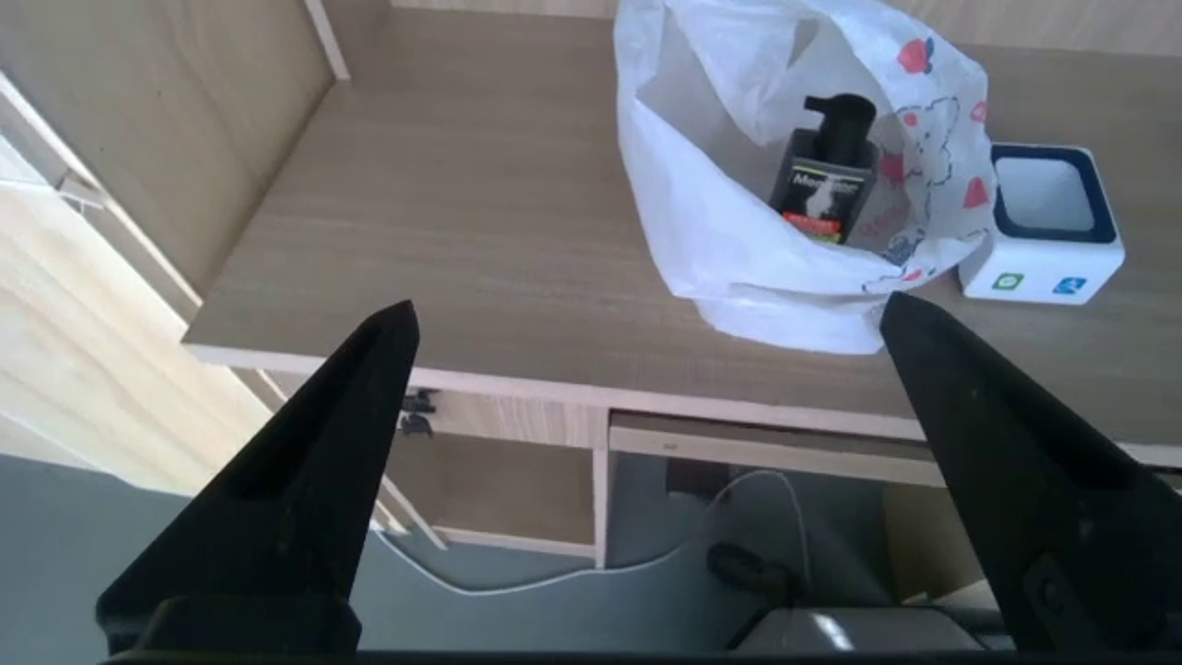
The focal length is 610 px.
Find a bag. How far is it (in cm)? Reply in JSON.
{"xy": [741, 204], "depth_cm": 35.1}
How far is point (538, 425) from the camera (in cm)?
53.0
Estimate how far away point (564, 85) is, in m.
0.618
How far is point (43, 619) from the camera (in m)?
1.045
